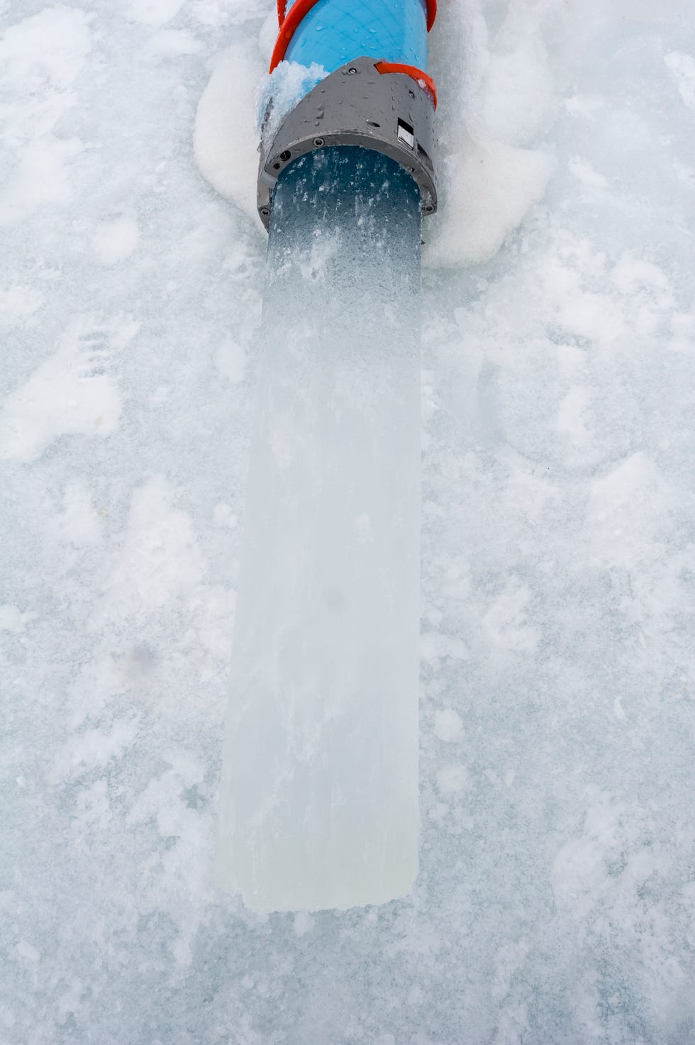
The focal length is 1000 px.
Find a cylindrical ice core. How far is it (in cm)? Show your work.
Position in the image: (331, 554)
Endpoints: (310, 909), (347, 146)
Size in the image = √((347 - 310)² + (909 - 146)²) = 764 px
Physical size ≈ 40.0 cm
Depth = focal length · physical size / size in the image = 1000 · 40.0 / 764 = 52.4 cm
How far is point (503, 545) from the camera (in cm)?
61.1
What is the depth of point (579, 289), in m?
0.671
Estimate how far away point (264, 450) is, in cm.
54.3
